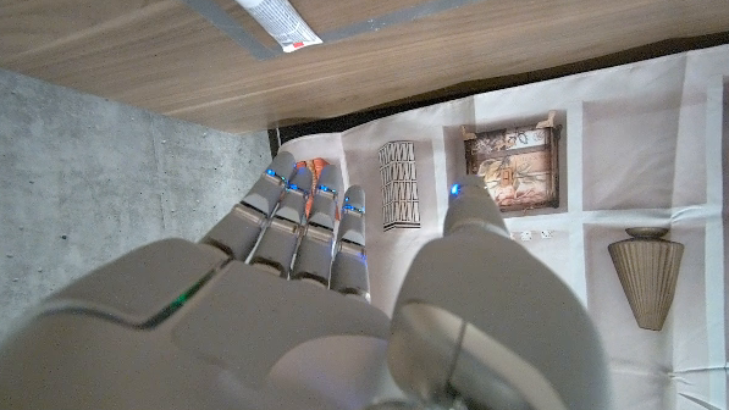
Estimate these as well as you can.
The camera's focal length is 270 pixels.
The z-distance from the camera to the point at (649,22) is 0.32 m.
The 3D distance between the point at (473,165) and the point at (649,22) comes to 0.22 m.
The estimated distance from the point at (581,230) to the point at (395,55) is 0.36 m.
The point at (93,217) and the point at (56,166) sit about 0.06 m from each other.
